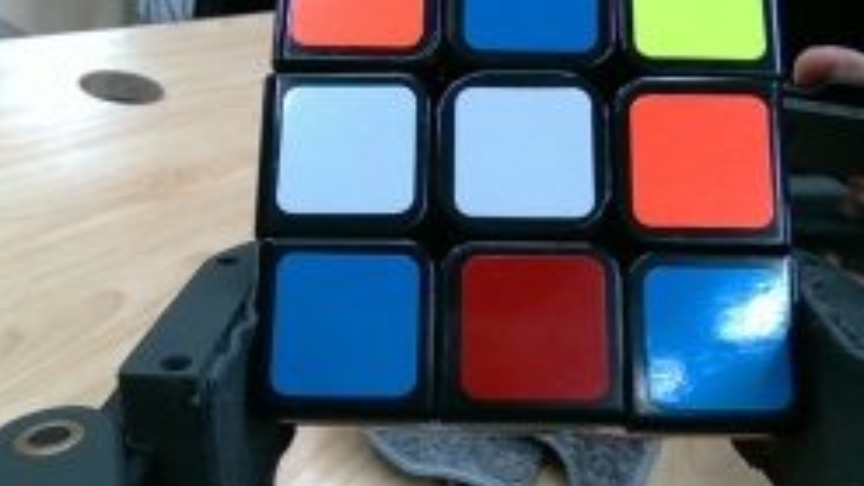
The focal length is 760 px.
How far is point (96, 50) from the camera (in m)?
0.496
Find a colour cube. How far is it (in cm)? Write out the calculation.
Location: (526, 222)
Edge pixels: (261, 172), (782, 183)
Apparent size = √((782 - 261)² + (183 - 172)²) = 521 px
Actual size ≈ 6.1 cm
Distance = focal length · actual size / apparent size = 760 · 6.1 / 521 = 8.9 cm
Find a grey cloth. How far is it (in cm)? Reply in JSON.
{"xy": [484, 463], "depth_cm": 26.5}
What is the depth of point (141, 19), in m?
1.869
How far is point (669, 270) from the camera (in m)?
0.086
